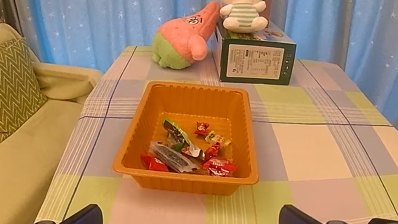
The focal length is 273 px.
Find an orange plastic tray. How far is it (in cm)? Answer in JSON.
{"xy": [191, 93], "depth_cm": 58.6}
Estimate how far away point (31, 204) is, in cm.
81.8
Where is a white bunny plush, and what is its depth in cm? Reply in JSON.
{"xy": [242, 1], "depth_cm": 63.9}
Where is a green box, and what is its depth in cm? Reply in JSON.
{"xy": [256, 59], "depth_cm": 69.5}
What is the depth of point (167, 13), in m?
1.02
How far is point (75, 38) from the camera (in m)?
1.25
